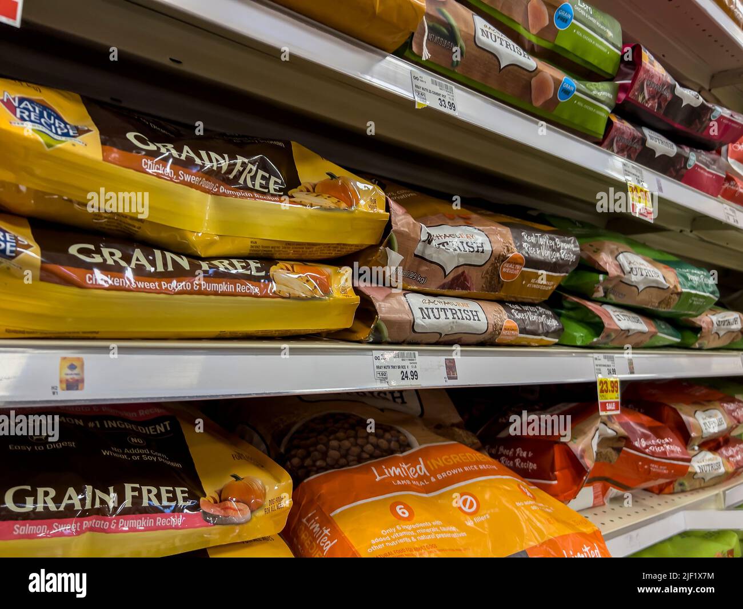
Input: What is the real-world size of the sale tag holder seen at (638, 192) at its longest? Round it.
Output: Approximately 0.1 m.
